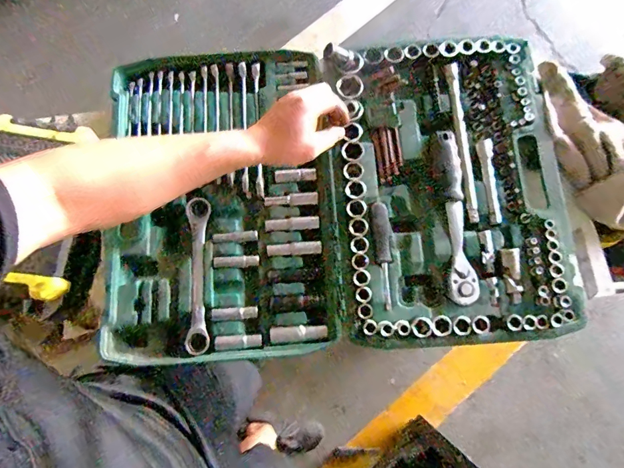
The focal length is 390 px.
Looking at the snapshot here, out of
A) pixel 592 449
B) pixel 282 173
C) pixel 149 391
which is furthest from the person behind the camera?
pixel 592 449

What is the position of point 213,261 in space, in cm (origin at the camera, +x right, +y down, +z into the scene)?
(-14.0, 3.9, 55.6)

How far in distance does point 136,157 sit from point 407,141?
14.54 inches

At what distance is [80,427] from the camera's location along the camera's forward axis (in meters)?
0.282

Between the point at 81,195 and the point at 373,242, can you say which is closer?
the point at 81,195

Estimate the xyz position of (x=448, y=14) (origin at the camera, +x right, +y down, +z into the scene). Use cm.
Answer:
(52.2, -84.1, 149.9)

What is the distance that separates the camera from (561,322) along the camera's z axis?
0.512 meters

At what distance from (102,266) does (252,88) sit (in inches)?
13.48

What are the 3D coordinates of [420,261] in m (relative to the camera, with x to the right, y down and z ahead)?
(0.152, 0.039, 0.549)

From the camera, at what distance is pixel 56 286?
0.515 m

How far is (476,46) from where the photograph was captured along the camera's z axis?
0.596 metres

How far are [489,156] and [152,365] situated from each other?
550 millimetres

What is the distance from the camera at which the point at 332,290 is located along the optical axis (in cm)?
54.0

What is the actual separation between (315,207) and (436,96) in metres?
0.250

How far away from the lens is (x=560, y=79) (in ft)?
1.944

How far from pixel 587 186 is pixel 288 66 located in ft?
1.576

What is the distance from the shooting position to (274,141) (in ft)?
1.478

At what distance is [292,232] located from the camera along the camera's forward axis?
0.566m

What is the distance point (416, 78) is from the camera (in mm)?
592

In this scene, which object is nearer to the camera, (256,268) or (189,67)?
(256,268)

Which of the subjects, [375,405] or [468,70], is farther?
[375,405]

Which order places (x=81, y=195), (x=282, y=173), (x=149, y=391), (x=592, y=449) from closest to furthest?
(x=81, y=195) → (x=149, y=391) → (x=282, y=173) → (x=592, y=449)

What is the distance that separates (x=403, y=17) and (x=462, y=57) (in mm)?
1099
